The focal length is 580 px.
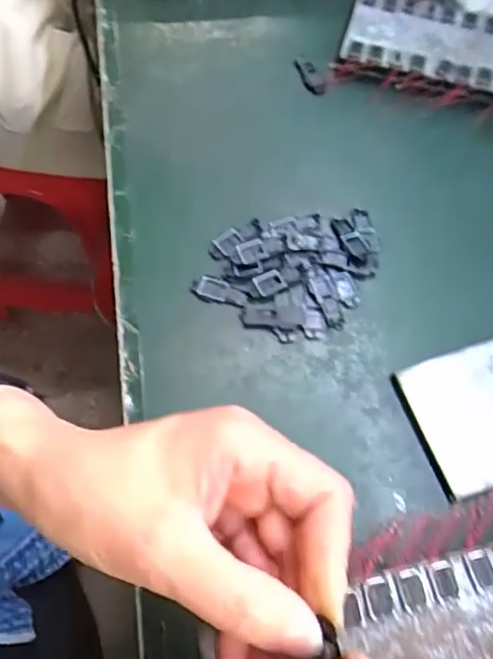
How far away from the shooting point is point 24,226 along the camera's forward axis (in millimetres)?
1214

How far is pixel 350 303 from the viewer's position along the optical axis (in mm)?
372

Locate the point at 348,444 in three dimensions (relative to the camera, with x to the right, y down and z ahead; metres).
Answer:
(0.059, 0.067, 0.332)

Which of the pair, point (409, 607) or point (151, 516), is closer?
point (151, 516)

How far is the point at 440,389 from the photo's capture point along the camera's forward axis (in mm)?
344

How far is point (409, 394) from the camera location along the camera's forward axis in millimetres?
341

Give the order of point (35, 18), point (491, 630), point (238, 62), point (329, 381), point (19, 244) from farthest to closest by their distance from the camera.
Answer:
point (19, 244) → point (35, 18) → point (238, 62) → point (329, 381) → point (491, 630)

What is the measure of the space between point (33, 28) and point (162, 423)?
23.99 inches

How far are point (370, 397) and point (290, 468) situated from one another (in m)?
0.159

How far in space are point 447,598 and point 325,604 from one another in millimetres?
99

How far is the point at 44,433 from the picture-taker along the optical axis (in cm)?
22.1

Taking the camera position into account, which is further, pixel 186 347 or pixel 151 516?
pixel 186 347

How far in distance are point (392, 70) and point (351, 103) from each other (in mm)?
36

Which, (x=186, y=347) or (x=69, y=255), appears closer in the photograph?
(x=186, y=347)

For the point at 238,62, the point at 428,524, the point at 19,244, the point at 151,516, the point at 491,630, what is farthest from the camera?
the point at 19,244

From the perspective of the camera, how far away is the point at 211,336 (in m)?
0.357

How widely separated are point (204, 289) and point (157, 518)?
0.204 m

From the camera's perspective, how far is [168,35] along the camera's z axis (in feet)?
1.547

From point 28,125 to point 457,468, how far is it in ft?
1.916

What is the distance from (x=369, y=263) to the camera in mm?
381

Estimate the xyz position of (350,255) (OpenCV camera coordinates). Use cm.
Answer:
(6.8, -4.8, 38.0)

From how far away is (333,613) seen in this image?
0.604ft

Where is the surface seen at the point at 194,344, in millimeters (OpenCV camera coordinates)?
(-32, 10, 356)
